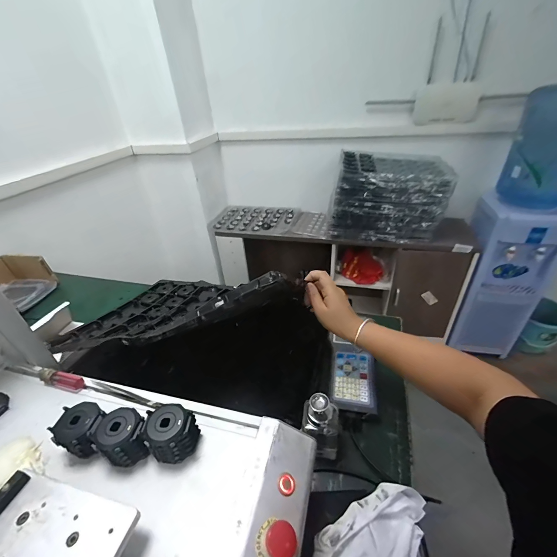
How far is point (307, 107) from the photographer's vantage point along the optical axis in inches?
62.88

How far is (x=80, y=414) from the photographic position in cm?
34.4

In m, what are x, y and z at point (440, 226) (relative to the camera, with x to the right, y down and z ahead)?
(0.687, -0.219, 1.217)

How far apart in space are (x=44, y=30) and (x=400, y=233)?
5.699 feet

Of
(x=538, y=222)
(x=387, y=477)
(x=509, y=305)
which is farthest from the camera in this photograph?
(x=509, y=305)

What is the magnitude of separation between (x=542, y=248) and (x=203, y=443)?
60.67 inches

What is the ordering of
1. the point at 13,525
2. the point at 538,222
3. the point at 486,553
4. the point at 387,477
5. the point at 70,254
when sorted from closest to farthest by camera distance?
the point at 13,525 → the point at 387,477 → the point at 486,553 → the point at 538,222 → the point at 70,254

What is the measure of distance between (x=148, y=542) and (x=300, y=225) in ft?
4.204

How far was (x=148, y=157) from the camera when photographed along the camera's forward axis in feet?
4.424

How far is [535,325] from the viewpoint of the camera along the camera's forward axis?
1.454 meters

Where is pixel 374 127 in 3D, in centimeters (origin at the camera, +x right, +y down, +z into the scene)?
(48.0, -75.4, 143.7)

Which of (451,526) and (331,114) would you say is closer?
(451,526)

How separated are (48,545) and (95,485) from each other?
6.7 centimetres

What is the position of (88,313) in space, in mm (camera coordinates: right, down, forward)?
(-519, 97, 782)

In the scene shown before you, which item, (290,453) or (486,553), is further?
(486,553)

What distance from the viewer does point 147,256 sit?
63.88 inches

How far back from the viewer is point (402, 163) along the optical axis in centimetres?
127.1

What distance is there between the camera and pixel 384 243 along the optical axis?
1277mm

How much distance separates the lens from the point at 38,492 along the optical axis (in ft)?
0.940

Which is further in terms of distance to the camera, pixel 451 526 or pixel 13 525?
pixel 451 526

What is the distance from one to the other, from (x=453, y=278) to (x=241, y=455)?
1.260 m

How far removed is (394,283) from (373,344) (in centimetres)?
103.1

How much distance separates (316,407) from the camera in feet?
1.351
